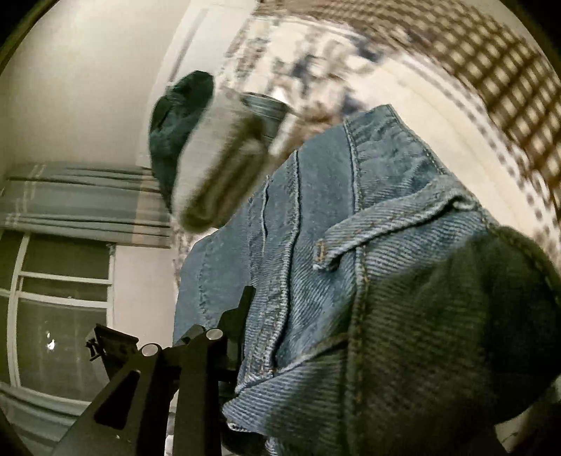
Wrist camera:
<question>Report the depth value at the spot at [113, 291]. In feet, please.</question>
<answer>Roughly 5.0 feet.</answer>
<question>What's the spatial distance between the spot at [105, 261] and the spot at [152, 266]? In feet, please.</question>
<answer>Just about 1.7 feet.</answer>
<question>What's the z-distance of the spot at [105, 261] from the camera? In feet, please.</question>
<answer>The depth is 5.3 feet.</answer>
